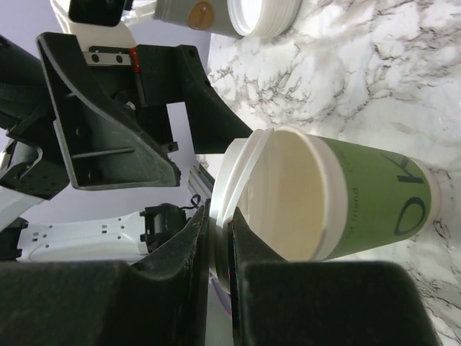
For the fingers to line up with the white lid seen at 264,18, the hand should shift 47 mm to the right.
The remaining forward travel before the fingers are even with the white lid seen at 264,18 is 279 mm.
